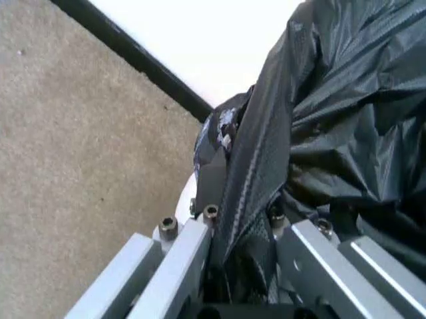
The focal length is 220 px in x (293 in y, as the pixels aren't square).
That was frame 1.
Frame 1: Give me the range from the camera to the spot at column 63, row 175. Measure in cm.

37.4 cm

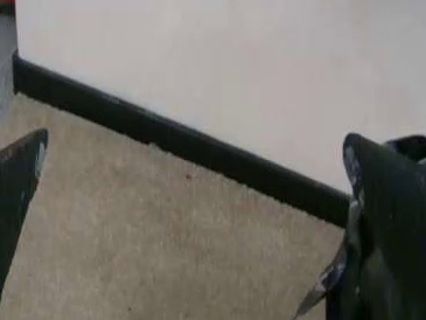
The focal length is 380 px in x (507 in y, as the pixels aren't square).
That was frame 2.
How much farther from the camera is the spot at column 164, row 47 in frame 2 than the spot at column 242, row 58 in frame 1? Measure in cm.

16.3 cm

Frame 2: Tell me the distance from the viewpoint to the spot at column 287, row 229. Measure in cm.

65.7 cm

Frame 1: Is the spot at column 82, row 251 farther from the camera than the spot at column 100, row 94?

No

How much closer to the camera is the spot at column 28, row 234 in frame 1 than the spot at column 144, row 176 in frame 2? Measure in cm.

30.5 cm

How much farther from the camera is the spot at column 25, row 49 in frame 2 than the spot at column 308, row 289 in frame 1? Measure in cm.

54.8 cm

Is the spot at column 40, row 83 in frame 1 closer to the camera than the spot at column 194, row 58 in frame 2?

Yes

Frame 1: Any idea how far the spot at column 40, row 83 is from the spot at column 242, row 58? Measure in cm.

38.6 cm

